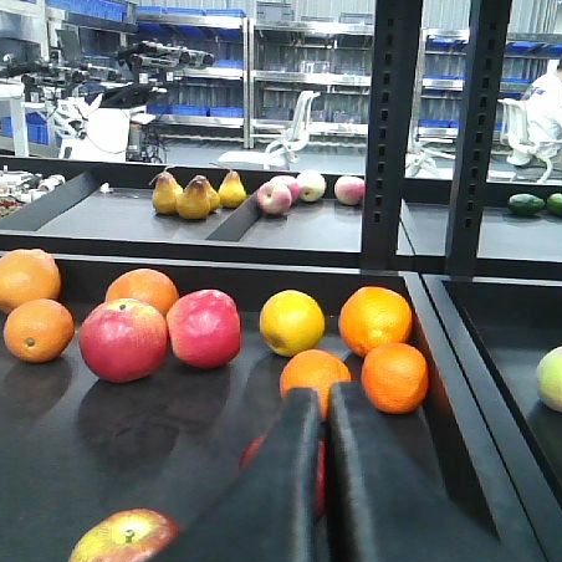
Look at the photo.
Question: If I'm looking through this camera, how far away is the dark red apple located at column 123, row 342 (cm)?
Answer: about 65.9 centimeters

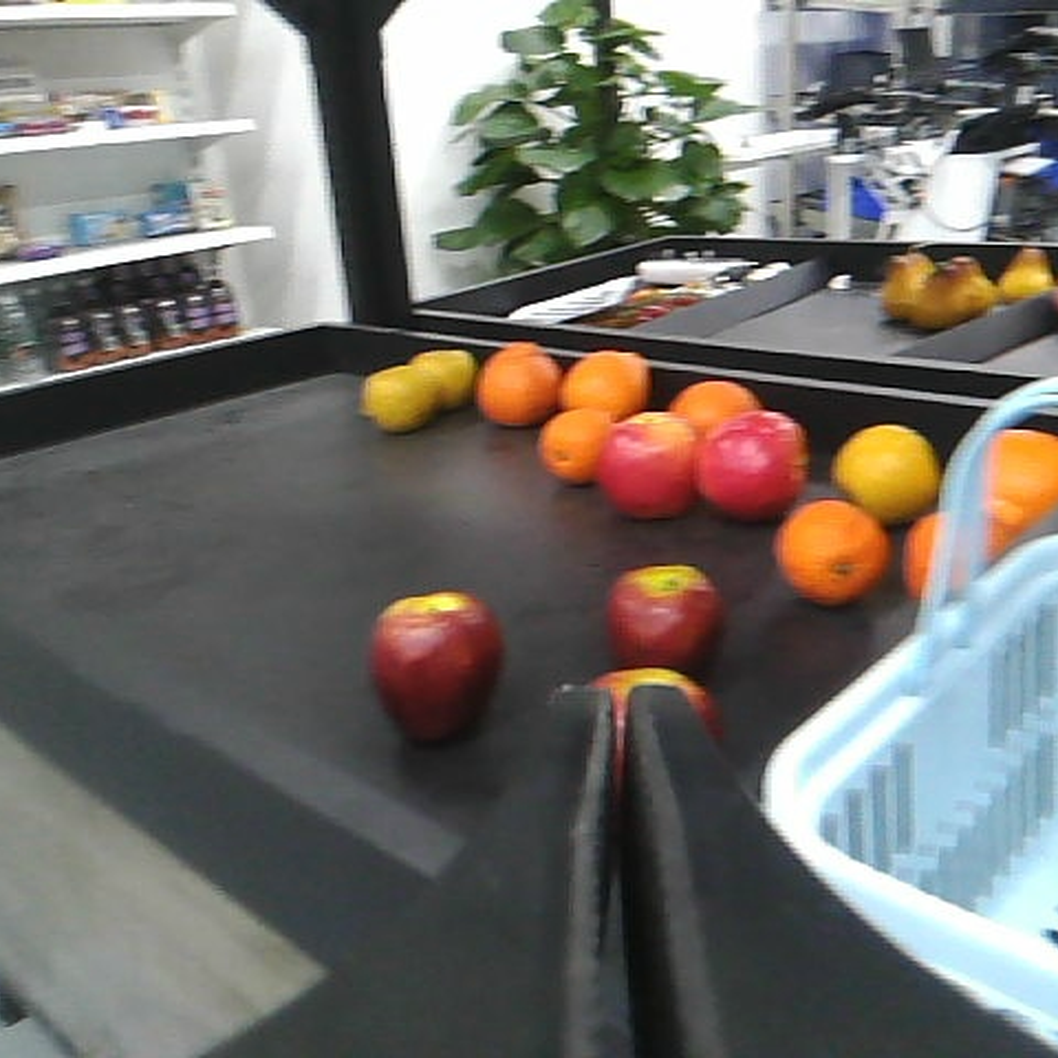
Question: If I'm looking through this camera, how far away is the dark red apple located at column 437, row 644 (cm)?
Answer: about 60.5 centimeters

